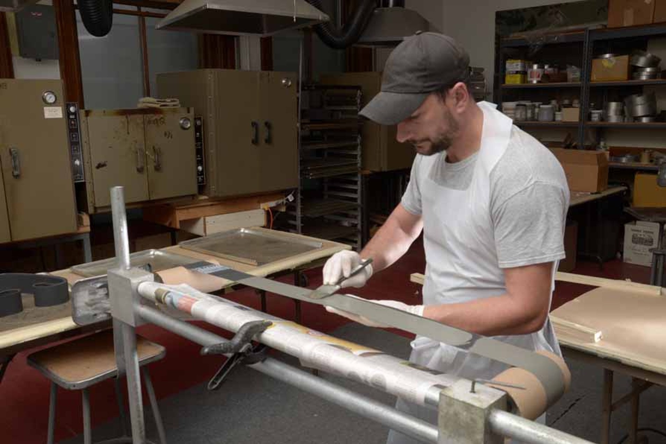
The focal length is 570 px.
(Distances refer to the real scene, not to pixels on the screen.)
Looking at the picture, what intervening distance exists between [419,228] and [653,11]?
4.30 metres

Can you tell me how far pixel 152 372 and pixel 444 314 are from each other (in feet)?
7.89

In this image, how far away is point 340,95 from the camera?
538cm

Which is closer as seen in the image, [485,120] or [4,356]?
[485,120]

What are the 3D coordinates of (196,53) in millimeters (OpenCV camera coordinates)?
(-1182, -1459, 4957)

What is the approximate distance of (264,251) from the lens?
279 cm

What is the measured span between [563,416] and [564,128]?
3.99 m

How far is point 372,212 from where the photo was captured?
6086 millimetres

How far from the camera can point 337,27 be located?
17.7 ft

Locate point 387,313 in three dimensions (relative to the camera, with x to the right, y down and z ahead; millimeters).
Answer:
(77, 130, 808)

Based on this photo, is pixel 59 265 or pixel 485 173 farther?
pixel 59 265

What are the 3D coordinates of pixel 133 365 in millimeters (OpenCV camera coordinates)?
(-376, 271, 1078)

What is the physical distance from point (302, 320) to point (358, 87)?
235cm

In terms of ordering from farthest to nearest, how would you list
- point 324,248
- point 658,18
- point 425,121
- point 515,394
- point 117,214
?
1. point 658,18
2. point 324,248
3. point 425,121
4. point 117,214
5. point 515,394

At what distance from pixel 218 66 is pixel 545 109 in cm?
317

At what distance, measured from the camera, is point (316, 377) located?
0.71m

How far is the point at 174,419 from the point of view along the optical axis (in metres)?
2.72

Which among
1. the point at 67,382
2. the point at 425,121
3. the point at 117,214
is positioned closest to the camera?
the point at 117,214

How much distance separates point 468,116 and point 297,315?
6.62 feet

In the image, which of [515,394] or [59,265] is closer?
[515,394]

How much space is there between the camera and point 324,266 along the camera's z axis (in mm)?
1484

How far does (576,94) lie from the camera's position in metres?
5.79

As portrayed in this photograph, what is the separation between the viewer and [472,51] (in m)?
6.45
